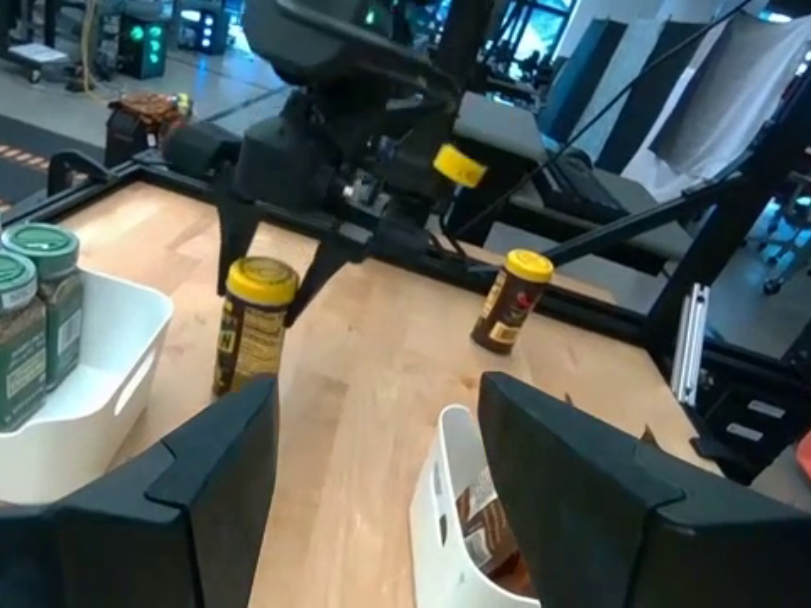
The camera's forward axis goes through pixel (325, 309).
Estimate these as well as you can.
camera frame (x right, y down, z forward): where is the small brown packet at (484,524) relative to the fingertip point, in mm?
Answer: (77, 100, 191)
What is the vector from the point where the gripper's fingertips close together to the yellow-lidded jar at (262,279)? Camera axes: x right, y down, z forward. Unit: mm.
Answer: (-52, -39, 253)
